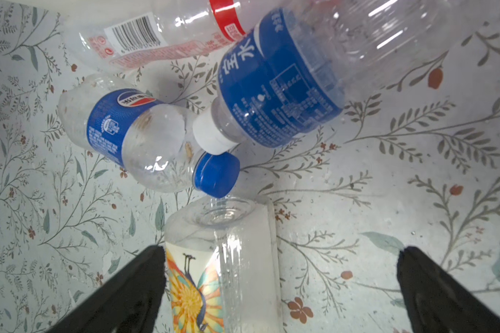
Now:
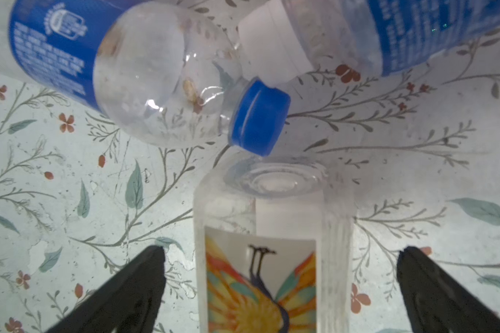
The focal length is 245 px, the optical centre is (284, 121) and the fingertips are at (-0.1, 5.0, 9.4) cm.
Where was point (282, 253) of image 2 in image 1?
[198, 259]
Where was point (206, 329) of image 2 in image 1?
[170, 306]
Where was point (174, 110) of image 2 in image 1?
[162, 171]
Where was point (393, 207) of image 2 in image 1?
[321, 237]
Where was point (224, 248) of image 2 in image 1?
[173, 255]
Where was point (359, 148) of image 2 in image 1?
[294, 190]
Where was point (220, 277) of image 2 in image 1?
[173, 272]
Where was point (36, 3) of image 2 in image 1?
[98, 116]
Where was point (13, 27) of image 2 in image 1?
[88, 129]
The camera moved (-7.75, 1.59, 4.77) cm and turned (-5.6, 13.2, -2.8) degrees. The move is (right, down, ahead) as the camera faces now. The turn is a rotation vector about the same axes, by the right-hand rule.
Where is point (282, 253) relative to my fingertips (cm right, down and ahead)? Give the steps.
Same point in image 1: (198, 259)
Lens distortion: small
Without the rotation = (198, 259) rotated by (5.6, -13.2, 2.8) degrees = (127, 237)
Parallax in x = 127 − 282 = -155 px
Pixels from centre = 127 − 284 = -157 px
Depth = (focal length × move right − pixels from centre × move ahead) / parallax = (245 × (-7.75) − (-157) × 4.77) / (-155) = (-1898.75 − (-748.89)) / (-155) = -1149.86 / (-155) = 7.4 cm
Right of the camera ≈ -0.1 cm
Down from the camera ≈ 3.8 cm
Offset = (right, down, depth) − fingertips = (-0.1, 3.8, 7.4) − (-0.1, 5.0, 9.4) = (0.0, -1.2, -2.0) cm
Is that point where the fingertips would close? no
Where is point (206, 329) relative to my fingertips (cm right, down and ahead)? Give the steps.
Same point in image 1: (170, 306)
Lens distortion: small
Without the rotation = (170, 306) rotated by (5.6, -13.2, 2.8) degrees = (94, 287)
Parallax in x = 94 − 206 = -112 px
Pixels from centre = 94 − 284 = -190 px
Depth = (focal length × move right − pixels from centre × move ahead) / parallax = (245 × (-7.75) − (-190) × 4.77) / (-112) = (-1898.75 − (-906.3)) / (-112) = -992.45 / (-112) = 8.9 cm
Right of the camera ≈ -2.8 cm
Down from the camera ≈ 7.1 cm
Offset = (right, down, depth) − fingertips = (-2.8, 7.1, 8.9) − (-0.1, 5.0, 9.4) = (-2.7, 2.1, -0.5) cm
Is that point where the fingertips would close? maybe
